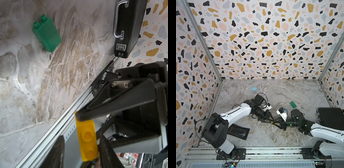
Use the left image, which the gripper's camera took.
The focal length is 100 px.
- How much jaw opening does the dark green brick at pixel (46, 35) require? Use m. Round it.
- Around 0.03 meters.
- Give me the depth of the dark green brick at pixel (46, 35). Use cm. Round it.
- Around 15 centimeters.
